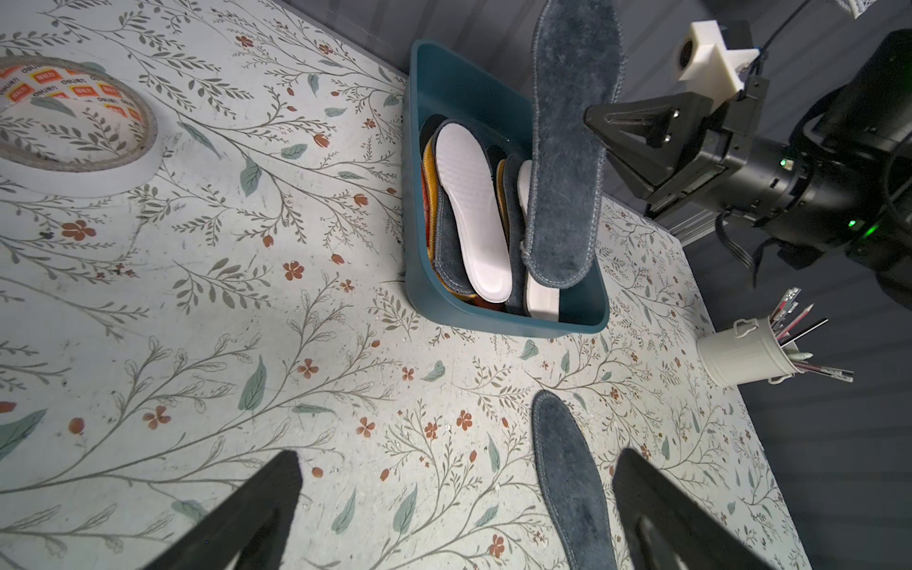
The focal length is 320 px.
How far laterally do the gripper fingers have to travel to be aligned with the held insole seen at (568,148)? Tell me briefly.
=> Best guess: 9.1 cm to the right.
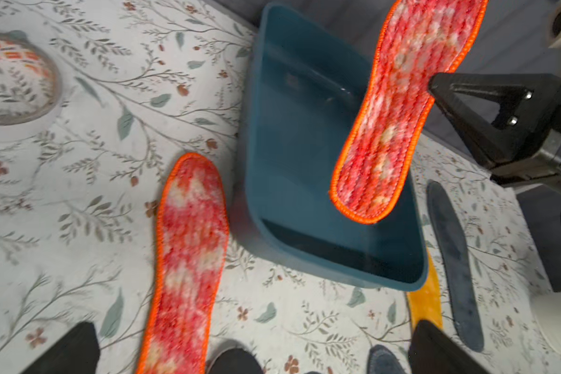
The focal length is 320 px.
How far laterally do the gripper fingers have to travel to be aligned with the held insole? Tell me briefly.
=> Best guess: 12.9 cm to the right.
